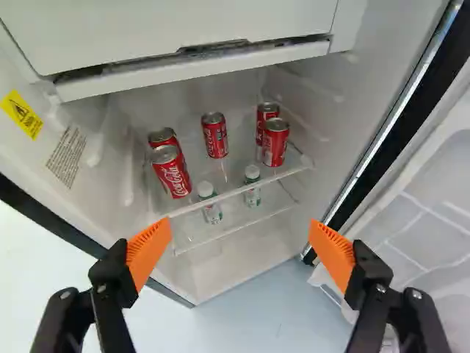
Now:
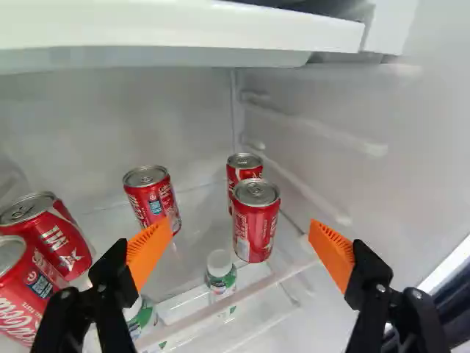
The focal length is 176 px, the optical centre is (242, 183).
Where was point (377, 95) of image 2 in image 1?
[341, 69]
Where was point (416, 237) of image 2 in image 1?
[352, 141]
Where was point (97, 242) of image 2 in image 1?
hidden
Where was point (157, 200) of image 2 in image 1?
[220, 132]
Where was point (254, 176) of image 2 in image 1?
[274, 116]
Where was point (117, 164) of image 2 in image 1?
[181, 112]
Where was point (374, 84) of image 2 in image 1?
[340, 63]
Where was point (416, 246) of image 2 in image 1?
[352, 146]
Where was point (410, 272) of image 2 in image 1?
[350, 159]
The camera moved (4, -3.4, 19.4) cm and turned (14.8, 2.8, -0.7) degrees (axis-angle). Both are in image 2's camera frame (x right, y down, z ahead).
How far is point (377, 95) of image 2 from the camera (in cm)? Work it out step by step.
Match in image 1: (341, 69)
Lens distortion: small
With the camera's turn undone = (341, 69) rotated by (-14.8, -2.8, 0.7) degrees = (320, 128)
Shift in x = 320 − 377 = -57 px
Pixels from centre = 320 − 242 = 78 px
Depth = (focal length × move right − pixels from centre × move ahead) / shift = (176 × 4 − 78 × 19.4) / (-57) = (704 − 1513.2) / (-57) = -809.2 / (-57) = 14.2 cm
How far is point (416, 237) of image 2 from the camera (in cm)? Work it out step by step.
Match in image 1: (352, 141)
Lens distortion: small
With the camera's turn undone = (352, 141) rotated by (-14.8, -2.8, 0.7) degrees = (338, 189)
Shift in x = 338 − 416 = -78 px
Pixels from centre = 338 − 242 = 96 px
Depth = (focal length × move right − pixels from centre × move ahead) / shift = (176 × 4 − 96 × 19.4) / (-78) = (704 − 1862.4) / (-78) = -1158.4 / (-78) = 14.9 cm
